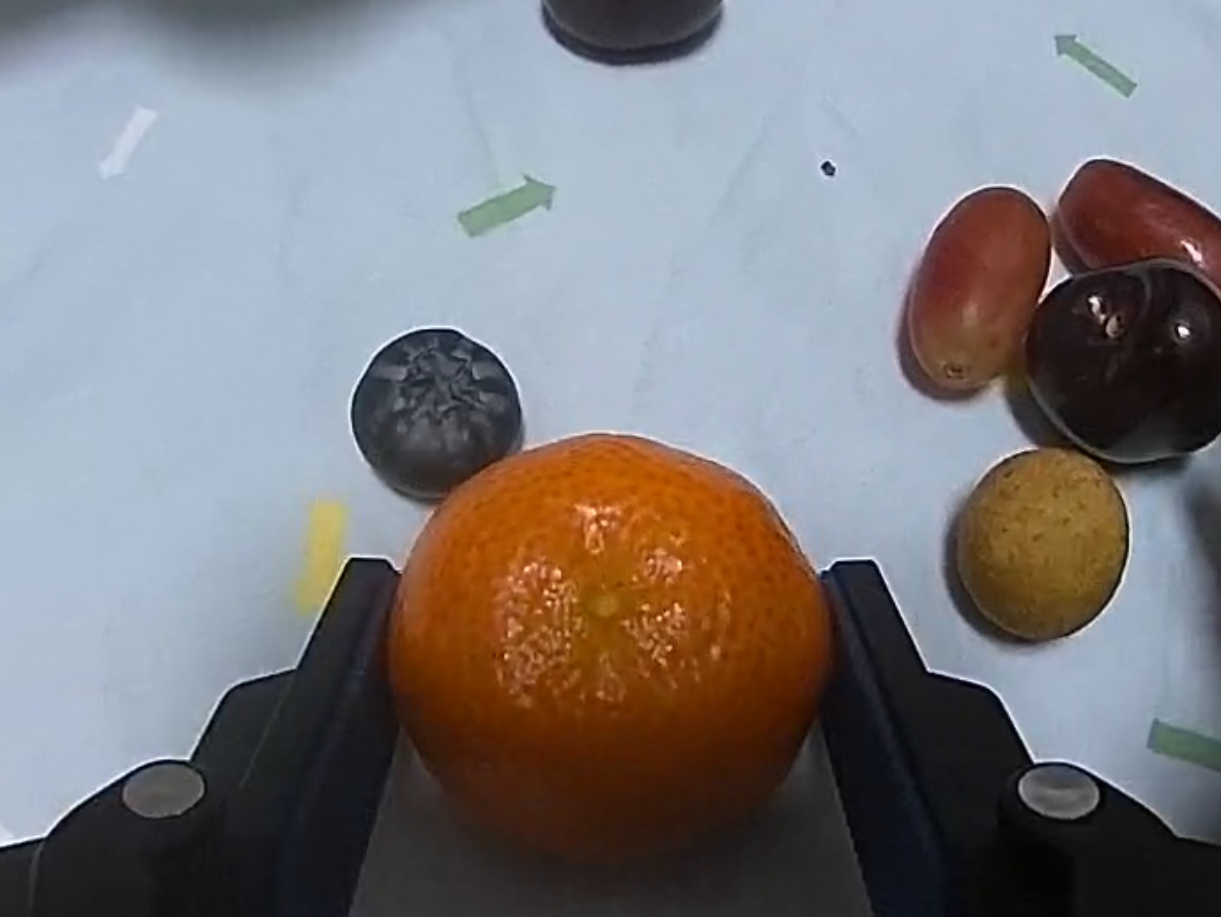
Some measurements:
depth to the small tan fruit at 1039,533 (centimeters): 11.6
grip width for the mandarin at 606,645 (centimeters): 4.2
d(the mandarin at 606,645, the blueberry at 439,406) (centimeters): 4.5
